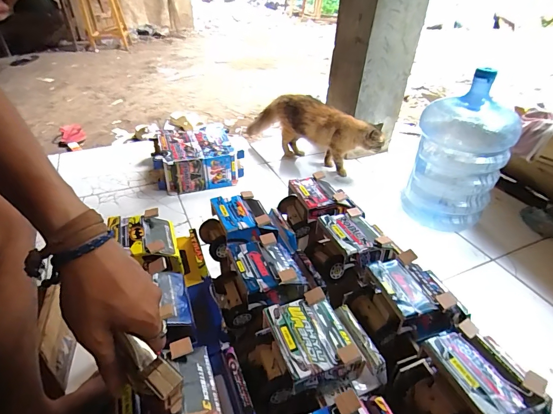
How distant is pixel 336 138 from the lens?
1.269m

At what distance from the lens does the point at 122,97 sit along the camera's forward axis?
2.018 m

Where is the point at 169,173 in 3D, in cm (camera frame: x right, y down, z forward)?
(-37.5, -11.6, 115.3)

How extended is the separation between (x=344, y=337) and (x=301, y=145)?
3.782 feet

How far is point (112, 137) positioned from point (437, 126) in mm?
1567

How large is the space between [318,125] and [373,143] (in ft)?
0.721

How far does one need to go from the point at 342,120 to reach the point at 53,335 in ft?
3.493

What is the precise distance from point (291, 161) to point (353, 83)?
408 mm

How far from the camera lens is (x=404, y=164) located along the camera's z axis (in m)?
1.619

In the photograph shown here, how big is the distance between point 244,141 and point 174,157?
1.687 ft

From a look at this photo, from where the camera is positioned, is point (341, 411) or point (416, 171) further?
point (416, 171)

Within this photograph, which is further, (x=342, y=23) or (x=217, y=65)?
(x=217, y=65)

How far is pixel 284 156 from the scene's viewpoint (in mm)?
1483

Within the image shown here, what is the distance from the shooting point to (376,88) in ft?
4.252

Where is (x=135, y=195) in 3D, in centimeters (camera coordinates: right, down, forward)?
(-51.3, -4.1, 119.5)

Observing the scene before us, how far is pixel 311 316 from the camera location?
43.6 centimetres

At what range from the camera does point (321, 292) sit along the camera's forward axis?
45.3 centimetres

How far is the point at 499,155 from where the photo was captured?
89.0 cm

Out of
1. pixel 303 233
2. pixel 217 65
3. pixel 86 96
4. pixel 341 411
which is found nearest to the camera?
pixel 341 411

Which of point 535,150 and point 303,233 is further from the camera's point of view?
point 535,150

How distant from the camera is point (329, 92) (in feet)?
4.577

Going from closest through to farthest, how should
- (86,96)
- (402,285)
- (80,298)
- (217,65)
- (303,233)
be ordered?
1. (80,298)
2. (402,285)
3. (303,233)
4. (86,96)
5. (217,65)

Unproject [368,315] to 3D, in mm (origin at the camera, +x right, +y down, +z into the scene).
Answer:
(141, 166, 503)
